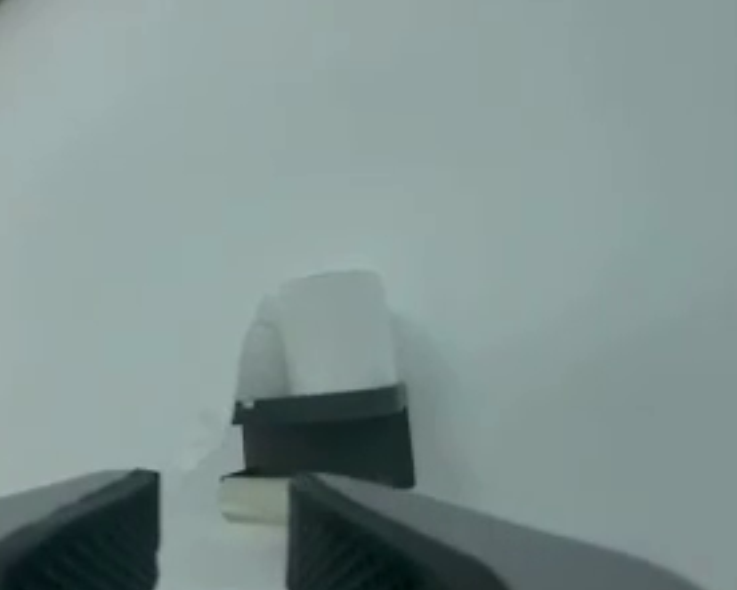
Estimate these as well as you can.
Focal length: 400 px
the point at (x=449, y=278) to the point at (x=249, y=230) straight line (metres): 0.221
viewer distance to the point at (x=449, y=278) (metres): 0.394
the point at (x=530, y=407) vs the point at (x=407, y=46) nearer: point at (x=530, y=407)
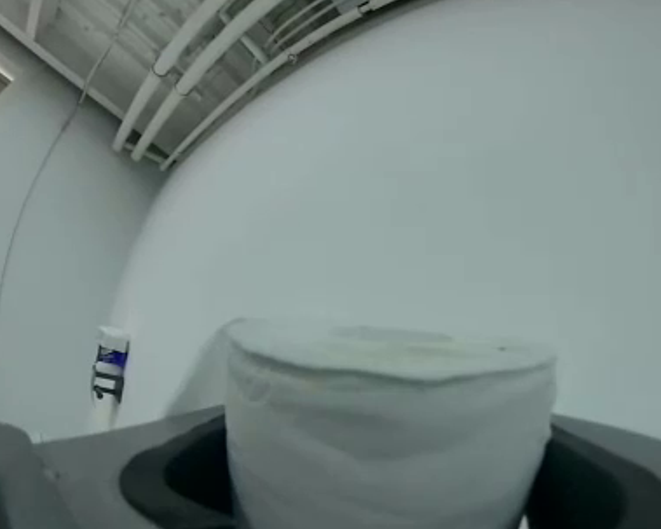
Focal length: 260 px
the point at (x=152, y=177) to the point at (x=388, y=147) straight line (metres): 2.251
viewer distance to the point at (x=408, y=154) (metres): 0.383
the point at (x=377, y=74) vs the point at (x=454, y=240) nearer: point at (x=454, y=240)
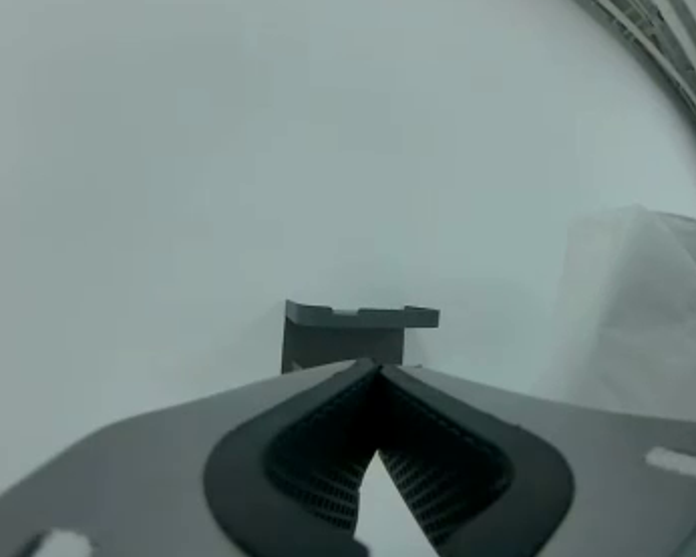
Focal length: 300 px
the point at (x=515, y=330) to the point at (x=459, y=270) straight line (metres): 0.168
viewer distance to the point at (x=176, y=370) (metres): 0.354
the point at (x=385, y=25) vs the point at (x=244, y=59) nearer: point at (x=244, y=59)
